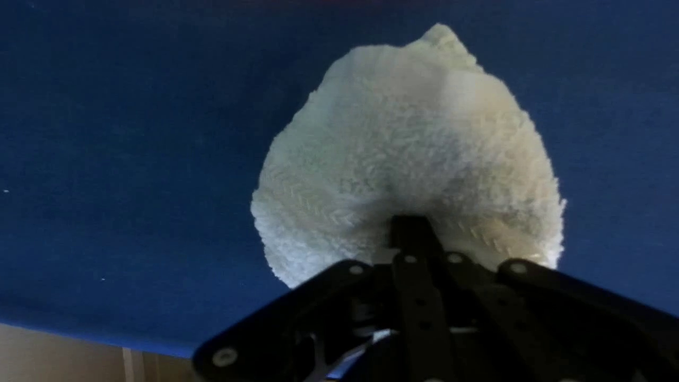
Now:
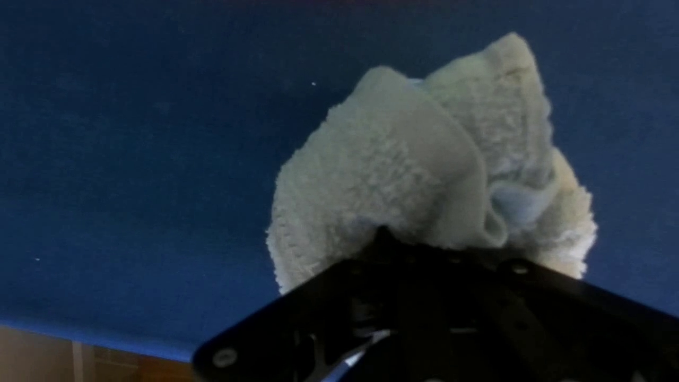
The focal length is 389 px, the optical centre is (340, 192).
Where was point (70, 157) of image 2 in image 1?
[127, 190]
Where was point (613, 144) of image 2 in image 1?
[600, 136]
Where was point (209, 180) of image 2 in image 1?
[243, 199]
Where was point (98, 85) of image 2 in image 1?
[147, 127]
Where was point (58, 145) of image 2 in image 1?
[117, 180]
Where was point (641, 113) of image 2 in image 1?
[622, 106]
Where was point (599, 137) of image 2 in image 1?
[586, 131]
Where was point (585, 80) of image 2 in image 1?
[566, 82]
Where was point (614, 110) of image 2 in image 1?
[597, 105]
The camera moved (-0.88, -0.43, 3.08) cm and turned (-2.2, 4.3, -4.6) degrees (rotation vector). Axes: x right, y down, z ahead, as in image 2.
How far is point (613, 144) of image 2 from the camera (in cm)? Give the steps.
In image 1: (600, 136)
Lens distortion: small
Corrected for the turn = (600, 136) rotated by (2.2, -4.3, 4.6) degrees = (565, 143)
Parallax in x = 565 - 613 = -48 px
Pixels from centre = 565 - 340 = 225 px
Depth = (focal length × move right - pixels from centre × move ahead) / parallax = (389 × (-0.88) - 225 × 3.08) / (-48) = (-342.32 - 693) / (-48) = -1035.32 / (-48) = 21.6 cm
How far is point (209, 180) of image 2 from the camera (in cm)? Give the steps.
In image 1: (243, 199)
Lens distortion: small
Corrected for the turn = (243, 199) rotated by (2.2, -4.3, 4.6) degrees = (212, 175)
Parallax in y = 175 - 180 = -5 px, too small to triangulate
Estimated depth ≈ 23.4 cm
